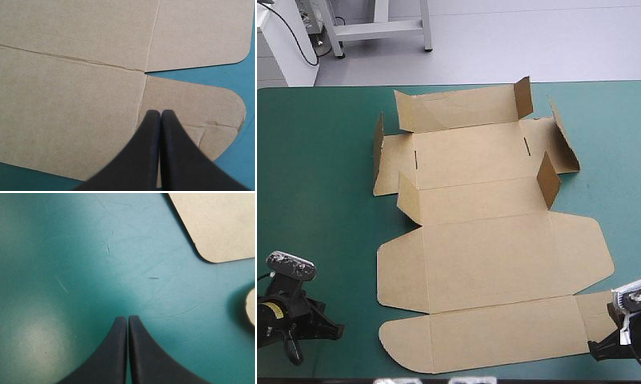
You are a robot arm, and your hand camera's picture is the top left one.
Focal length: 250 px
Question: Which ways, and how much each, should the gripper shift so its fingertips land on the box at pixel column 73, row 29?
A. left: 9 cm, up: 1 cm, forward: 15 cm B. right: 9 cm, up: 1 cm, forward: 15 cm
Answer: A

